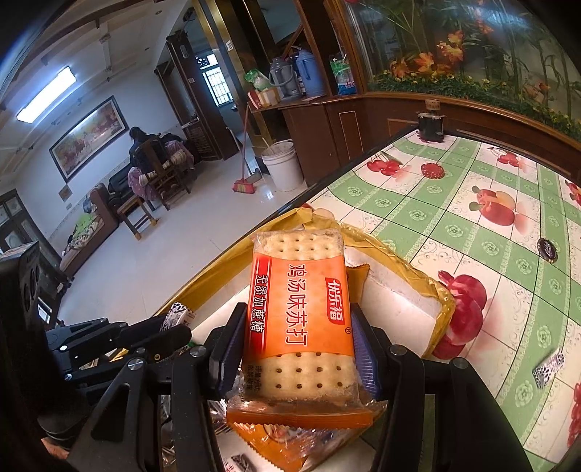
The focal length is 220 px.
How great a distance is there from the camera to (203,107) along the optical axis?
274.7cm

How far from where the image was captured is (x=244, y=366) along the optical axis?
0.092 m

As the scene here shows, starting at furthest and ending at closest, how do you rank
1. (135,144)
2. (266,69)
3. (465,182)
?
(135,144), (266,69), (465,182)

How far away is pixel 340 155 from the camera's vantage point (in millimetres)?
1358

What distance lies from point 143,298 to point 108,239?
2691mm

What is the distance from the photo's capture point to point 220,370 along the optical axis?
0.068 metres

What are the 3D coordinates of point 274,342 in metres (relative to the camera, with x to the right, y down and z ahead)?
(-0.010, 0.043, 0.099)

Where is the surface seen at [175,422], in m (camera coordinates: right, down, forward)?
(-0.033, 0.047, 0.040)

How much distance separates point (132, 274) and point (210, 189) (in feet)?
4.525

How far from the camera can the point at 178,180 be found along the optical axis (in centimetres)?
273.1

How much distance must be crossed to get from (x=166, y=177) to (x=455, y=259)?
3201mm

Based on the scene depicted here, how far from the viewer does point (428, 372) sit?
2.45 inches

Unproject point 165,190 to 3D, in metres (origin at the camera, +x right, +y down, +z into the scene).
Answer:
(-1.855, -0.843, 2.710)

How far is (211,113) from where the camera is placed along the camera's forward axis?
9.438ft

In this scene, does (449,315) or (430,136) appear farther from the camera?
(430,136)

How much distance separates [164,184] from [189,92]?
5.104 ft

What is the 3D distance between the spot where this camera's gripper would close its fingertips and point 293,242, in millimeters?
42

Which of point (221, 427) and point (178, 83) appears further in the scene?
point (178, 83)

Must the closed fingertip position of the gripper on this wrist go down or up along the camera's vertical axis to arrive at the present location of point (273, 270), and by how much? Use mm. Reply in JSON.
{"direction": "up", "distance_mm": 25}

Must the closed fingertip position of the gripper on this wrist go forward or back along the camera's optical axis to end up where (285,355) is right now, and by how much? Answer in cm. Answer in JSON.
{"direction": "back", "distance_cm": 3.5}

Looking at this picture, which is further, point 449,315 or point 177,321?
point 177,321

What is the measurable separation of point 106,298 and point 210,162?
2.774 metres

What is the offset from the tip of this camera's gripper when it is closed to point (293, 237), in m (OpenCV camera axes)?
(-0.003, -0.044, 0.011)

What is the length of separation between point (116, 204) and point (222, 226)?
10.254 ft

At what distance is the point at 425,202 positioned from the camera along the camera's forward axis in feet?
0.824

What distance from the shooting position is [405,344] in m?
0.148

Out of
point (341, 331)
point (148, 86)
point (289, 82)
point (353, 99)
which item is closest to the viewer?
point (341, 331)
